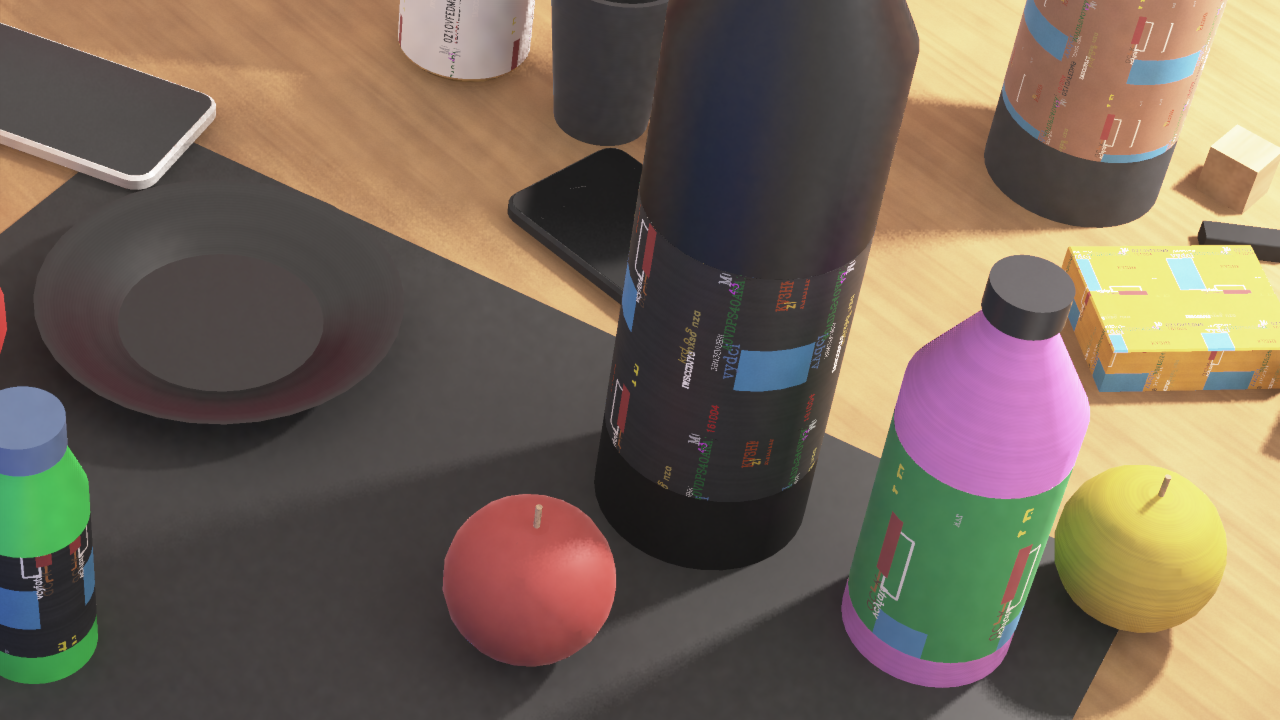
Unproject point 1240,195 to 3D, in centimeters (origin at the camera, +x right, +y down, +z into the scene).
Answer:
(29.4, -8.0, 112.9)

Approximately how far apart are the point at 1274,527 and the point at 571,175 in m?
0.354

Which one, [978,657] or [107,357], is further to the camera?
[107,357]

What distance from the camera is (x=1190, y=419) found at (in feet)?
3.350

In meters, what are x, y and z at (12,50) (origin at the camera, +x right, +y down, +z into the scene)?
(-0.298, -0.147, 1.096)

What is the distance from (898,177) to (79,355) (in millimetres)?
407

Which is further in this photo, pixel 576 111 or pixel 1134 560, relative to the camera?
pixel 576 111

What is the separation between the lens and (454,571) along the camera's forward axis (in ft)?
2.782

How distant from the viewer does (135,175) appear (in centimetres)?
104.1

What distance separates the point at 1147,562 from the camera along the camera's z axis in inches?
34.71

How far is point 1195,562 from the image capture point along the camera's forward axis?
88.5 centimetres

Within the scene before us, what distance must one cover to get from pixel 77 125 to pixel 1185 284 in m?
0.511

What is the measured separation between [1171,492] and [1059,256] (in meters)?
0.222

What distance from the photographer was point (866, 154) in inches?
31.07

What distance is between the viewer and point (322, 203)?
1.026 metres

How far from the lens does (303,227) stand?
1.021 metres

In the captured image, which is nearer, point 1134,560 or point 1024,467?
point 1024,467
